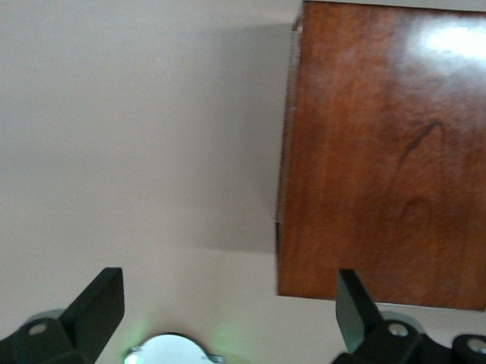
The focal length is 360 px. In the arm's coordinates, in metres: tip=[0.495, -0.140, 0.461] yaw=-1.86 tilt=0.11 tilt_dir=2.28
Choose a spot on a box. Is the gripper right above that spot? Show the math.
Box: at (400, 156)
Going straight down, the gripper lands at: (262, 137)
Offset right in the picture ~ 0.159 m
Offset up in the picture ~ 0.009 m (measured in the arm's xy plane; from this camera angle, the point appears below the landing spot)
Picture right, in the arm's axes = (cos(yaw), sin(yaw)) = (cos(-1.86), sin(-1.86)) = (-0.285, -0.958)
Picture up, in the arm's axes = (-sin(yaw), cos(yaw)) = (0.958, -0.285)
Move = offset right * picture right + offset up * picture up = 0.159 * (-0.285, -0.958) + 0.009 * (0.958, -0.285) = (-0.037, -0.155) m
Target = tip + move = (0.495, -0.140) + (-0.037, -0.155) = (0.458, -0.295) m
Distance to move = sqrt((-0.037)**2 + (-0.155)**2) = 0.159 m
Lined up (within 0.02 m)? 0.159 >= 0.02, so no
